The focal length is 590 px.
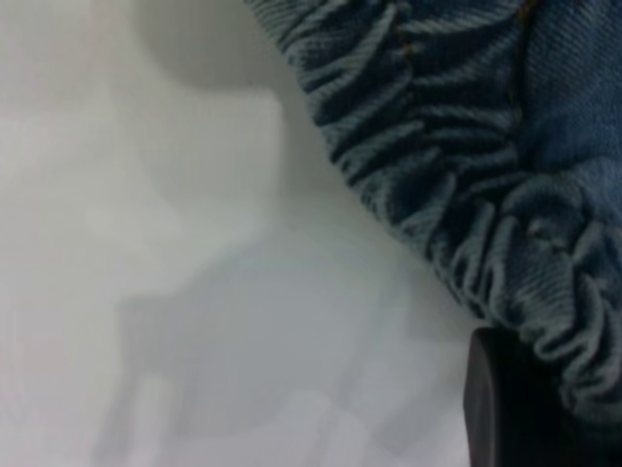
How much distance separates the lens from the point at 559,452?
84 millimetres

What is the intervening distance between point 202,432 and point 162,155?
79 mm

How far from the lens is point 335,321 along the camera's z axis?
0.537 feet

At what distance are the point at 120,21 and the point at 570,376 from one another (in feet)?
0.398

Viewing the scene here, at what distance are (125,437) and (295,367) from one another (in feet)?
0.169

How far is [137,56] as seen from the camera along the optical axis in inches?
5.51

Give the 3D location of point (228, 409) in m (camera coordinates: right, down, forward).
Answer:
(-0.025, 0.047, 0.168)

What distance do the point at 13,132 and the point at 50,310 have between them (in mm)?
46

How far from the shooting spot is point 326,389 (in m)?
0.169

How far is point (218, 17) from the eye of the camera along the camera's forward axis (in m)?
0.139

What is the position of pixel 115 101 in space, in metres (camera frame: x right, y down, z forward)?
(-0.048, -0.033, 0.142)

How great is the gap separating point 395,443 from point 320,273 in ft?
0.190

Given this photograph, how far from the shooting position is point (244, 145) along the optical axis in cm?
14.8

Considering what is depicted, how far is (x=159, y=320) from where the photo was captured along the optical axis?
159mm

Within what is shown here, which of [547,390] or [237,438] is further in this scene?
[237,438]

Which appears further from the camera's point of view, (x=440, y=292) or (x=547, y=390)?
(x=440, y=292)

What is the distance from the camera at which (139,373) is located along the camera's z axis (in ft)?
0.534

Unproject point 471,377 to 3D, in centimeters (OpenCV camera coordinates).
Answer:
(3.2, 2.8, 12.5)

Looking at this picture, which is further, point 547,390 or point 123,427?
point 123,427

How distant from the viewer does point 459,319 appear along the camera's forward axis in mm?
166

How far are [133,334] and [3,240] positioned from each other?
0.039 meters
